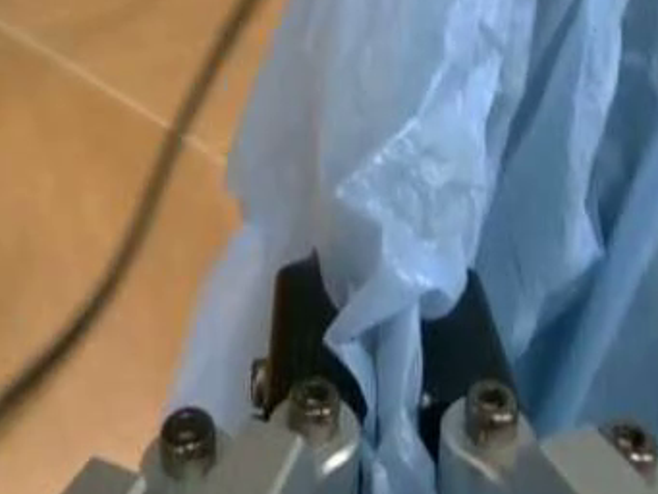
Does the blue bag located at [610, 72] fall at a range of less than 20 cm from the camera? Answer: yes
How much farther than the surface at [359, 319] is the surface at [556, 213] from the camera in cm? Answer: approximately 5.1 cm
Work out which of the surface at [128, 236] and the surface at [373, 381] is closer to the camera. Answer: the surface at [373, 381]
